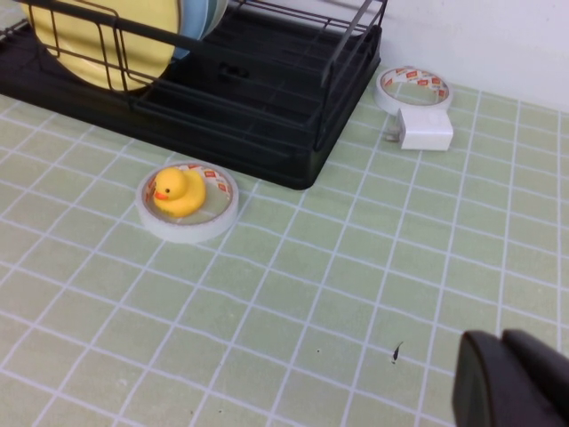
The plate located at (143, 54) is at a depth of 567 mm.
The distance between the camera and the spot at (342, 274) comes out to 481 mm.
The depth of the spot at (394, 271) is 489 mm.
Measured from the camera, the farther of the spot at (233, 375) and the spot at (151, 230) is the spot at (151, 230).
